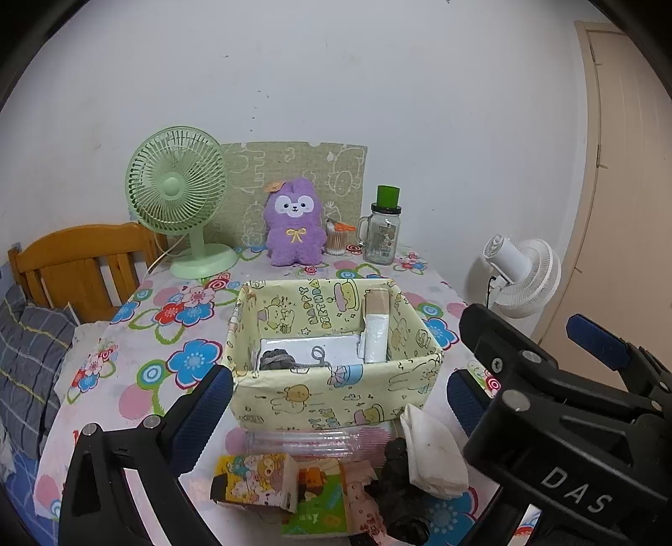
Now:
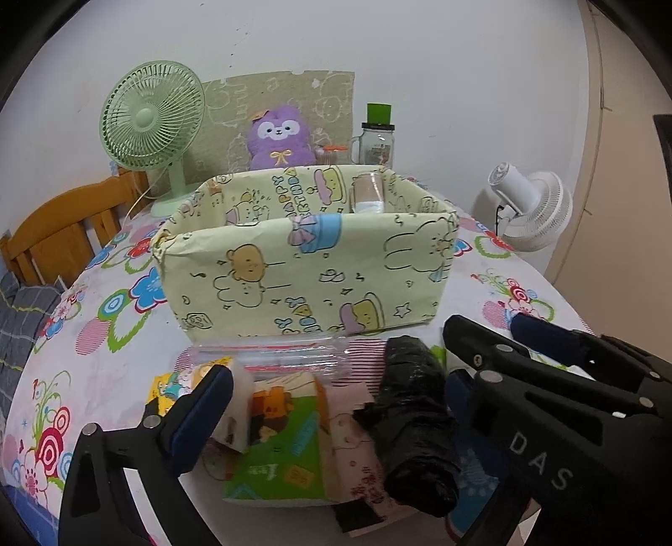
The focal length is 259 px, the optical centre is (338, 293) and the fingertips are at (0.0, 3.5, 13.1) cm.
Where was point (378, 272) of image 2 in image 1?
[383, 393]
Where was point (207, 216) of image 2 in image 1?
[246, 323]
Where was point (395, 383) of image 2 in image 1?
[392, 472]
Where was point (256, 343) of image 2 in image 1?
[296, 437]
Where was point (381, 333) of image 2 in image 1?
[381, 423]
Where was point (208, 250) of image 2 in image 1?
[272, 386]
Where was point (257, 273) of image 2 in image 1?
[303, 398]
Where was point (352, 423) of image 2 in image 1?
[361, 488]
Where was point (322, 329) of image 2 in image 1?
[340, 423]
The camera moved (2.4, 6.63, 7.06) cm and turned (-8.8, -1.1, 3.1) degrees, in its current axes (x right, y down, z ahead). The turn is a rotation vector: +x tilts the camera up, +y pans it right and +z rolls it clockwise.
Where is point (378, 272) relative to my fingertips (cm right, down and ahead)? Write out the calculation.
In image 1: (383, 393)
Lens distortion: too large to triangulate
Depth by eye ≈ 16.0 cm
Right of the camera = (x - centre x) × depth / focal length = (378 - 338) × 16.0 / 259 = 2.5 cm
Down from the camera = (y - centre y) × depth / focal length = (272 - 293) × 16.0 / 259 = -1.3 cm
From the fingertips = (right, down, depth) - fingertips = (2.5, -1.3, 16.0) - (0.0, 3.5, 13.1) = (2.5, -4.8, 2.9) cm
Would the fingertips close on that exact spot? no
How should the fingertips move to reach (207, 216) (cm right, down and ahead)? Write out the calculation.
In image 1: (246, 323)
Lens distortion: too large to triangulate
Depth by eye ≈ 20.7 cm
Right of the camera ≈ -12.0 cm
Down from the camera ≈ -7.0 cm
From the fingertips = (right, down, depth) - fingertips = (-12.0, -7.0, 20.7) - (0.0, 3.5, 13.1) = (-12.0, -10.5, 7.6) cm
Would the fingertips close on that exact spot? no
